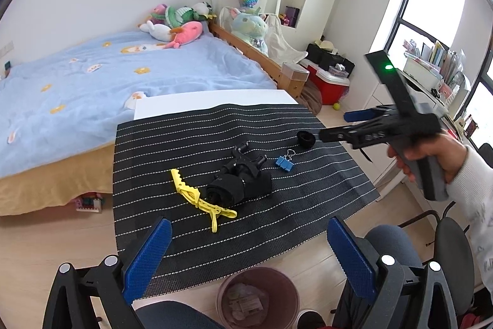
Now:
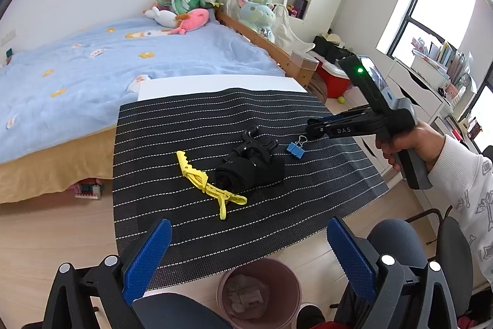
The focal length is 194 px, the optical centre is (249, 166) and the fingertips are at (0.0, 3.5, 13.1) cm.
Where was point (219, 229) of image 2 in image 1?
[212, 241]
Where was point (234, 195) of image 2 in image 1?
[224, 210]
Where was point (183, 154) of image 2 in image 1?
[177, 172]
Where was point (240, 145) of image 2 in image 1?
[230, 161]
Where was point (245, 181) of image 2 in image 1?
[234, 196]
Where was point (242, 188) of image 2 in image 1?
[231, 203]
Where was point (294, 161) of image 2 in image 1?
[282, 174]
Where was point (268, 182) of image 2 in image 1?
[256, 196]
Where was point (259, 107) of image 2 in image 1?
[249, 122]
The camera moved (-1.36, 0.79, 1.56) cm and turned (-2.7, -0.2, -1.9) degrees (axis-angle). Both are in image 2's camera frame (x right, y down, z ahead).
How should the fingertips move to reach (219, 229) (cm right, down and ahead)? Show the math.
Same point in image 1: (212, 241)
Lens distortion: small
Corrected for the turn = (212, 241) rotated by (2.7, 0.2, 1.9) degrees = (211, 229)
Parallax in x = 211 − 219 = -8 px, too small to triangulate
Depth ≈ 19.7 cm
Right of the camera ≈ -3.2 cm
Down from the camera ≈ 6.6 cm
Offset = (right, down, depth) − fingertips = (-3.2, 6.6, 19.7) − (0.0, 3.5, 13.1) = (-3.2, 3.1, 6.6) cm
Is that point where the fingertips would close? no
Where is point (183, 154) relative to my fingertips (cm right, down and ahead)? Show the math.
Same point in image 1: (177, 172)
Lens distortion: small
Corrected for the turn = (177, 172) rotated by (2.7, 0.2, 1.9) degrees = (178, 160)
Parallax in y = 160 − 154 = 6 px, too small to triangulate
Depth ≈ 23.2 cm
Right of the camera ≈ -8.2 cm
Down from the camera ≈ -1.5 cm
Offset = (right, down, depth) − fingertips = (-8.2, -1.5, 23.2) − (0.0, 3.5, 13.1) = (-8.2, -5.0, 10.1) cm
Is that point where the fingertips would close? no
